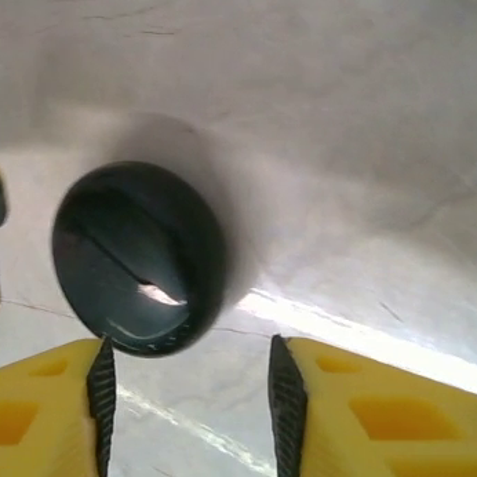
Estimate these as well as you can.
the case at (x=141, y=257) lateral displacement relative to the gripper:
1.1 cm left.
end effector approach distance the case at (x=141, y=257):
3.1 cm.
